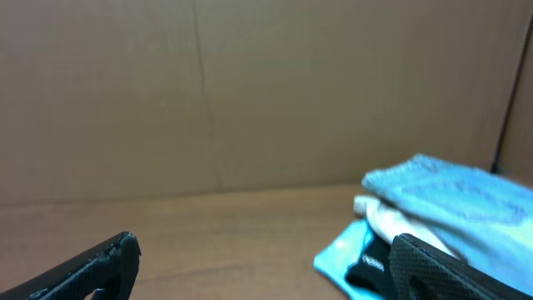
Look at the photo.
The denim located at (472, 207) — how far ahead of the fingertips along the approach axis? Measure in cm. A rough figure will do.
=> 25 centimeters
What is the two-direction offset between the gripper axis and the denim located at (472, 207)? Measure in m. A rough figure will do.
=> right 0.30 meters; down 0.16 meters
